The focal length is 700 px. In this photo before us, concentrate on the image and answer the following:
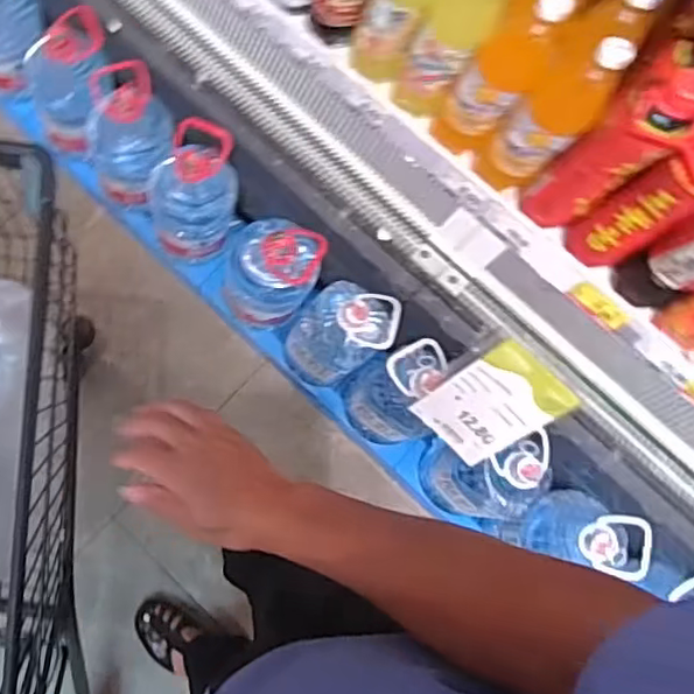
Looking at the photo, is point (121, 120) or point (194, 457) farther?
point (121, 120)

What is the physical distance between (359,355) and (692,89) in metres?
0.604

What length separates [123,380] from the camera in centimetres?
133.8

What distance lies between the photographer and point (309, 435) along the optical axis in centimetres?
140.1

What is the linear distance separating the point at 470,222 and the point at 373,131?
211 millimetres

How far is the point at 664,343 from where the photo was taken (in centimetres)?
116.2

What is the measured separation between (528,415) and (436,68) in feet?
1.695

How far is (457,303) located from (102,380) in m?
0.677

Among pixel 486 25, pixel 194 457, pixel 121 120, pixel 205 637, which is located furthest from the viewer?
pixel 205 637

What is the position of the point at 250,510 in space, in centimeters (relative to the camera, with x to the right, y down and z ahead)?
(-7.6, 12.3, 52.1)

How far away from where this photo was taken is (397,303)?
3.855ft

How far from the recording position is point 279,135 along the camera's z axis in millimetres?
1209

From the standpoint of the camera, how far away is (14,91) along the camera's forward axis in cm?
131.1

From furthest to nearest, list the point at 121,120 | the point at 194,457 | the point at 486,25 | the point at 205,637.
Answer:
the point at 205,637 → the point at 121,120 → the point at 486,25 → the point at 194,457

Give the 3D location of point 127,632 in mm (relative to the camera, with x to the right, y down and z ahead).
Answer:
(-410, 535, 1237)

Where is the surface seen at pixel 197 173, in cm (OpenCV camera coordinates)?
(-24.8, -28.1, 112.2)

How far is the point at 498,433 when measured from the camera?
1.162 meters

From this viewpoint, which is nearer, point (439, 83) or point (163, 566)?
point (439, 83)

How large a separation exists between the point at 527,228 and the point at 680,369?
0.293 metres

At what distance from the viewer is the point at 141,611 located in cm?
122.6

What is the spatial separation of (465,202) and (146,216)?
23.42 inches

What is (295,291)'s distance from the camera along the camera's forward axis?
1277 millimetres
